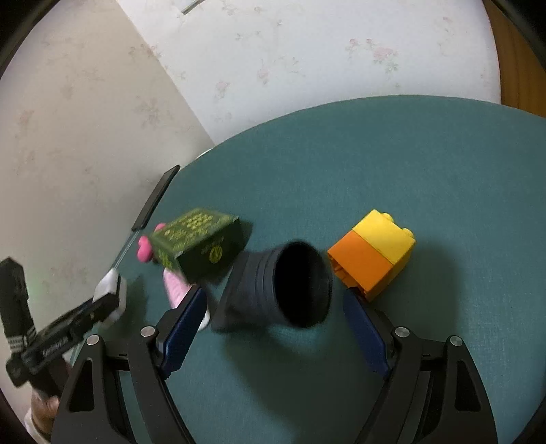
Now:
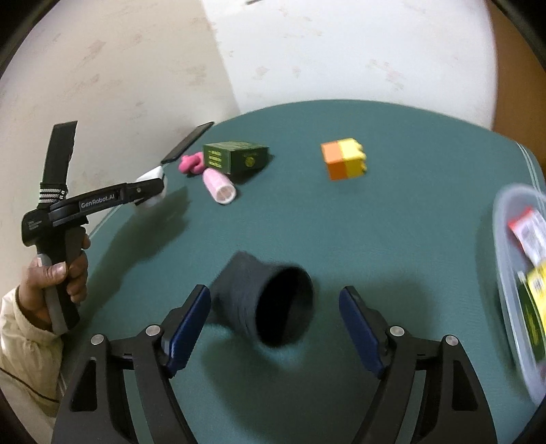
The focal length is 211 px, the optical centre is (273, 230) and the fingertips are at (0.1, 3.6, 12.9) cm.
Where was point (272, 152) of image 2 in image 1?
[250, 218]
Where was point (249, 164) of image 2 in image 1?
[214, 259]
